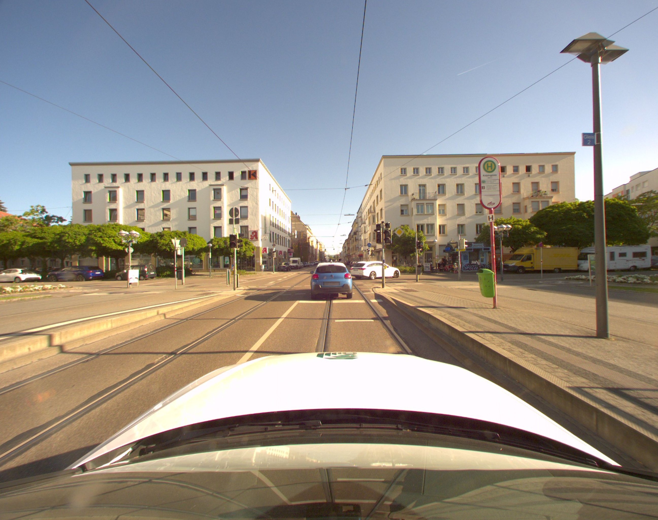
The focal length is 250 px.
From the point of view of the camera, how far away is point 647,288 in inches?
421

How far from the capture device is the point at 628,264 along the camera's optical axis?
25.4 meters

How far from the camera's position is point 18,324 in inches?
211

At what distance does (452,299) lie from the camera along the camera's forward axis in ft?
26.9

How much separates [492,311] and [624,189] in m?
86.7

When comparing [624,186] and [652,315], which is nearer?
[652,315]

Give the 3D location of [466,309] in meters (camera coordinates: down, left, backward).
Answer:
(1.22, -3.22, -5.99)

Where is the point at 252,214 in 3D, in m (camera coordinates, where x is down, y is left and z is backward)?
(-6.96, 13.02, -39.39)

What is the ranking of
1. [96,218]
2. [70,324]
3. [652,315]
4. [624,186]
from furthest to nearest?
[624,186]
[96,218]
[652,315]
[70,324]

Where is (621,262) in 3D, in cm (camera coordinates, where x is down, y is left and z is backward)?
(37, -2975, -2548)

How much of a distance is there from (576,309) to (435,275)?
59.9ft

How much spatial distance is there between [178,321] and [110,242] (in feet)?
96.0

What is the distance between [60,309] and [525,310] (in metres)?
14.0

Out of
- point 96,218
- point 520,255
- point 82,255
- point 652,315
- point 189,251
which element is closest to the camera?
point 652,315

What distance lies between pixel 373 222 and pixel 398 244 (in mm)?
19403

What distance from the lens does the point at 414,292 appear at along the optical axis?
11423 mm

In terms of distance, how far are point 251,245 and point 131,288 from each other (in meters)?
16.0

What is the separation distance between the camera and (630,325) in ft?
16.1

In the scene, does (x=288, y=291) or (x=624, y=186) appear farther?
(x=624, y=186)

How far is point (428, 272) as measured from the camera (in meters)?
28.1

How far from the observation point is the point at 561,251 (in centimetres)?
2576

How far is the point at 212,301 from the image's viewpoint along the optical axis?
31.8ft

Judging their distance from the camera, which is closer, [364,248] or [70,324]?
[70,324]
